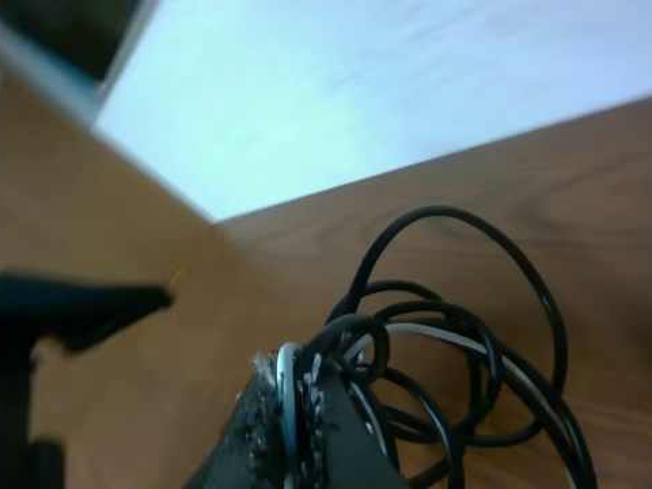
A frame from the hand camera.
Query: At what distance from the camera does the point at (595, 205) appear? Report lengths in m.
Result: I'd say 0.349m.
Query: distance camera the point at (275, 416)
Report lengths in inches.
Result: Depth: 2.9in.
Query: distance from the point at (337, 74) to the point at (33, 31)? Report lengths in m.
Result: Best guess: 0.757m.
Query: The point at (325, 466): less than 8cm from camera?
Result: Yes.
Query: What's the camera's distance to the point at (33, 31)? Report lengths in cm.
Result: Depth: 85.2cm.
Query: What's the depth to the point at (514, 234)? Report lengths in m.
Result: I'd estimate 0.387m.
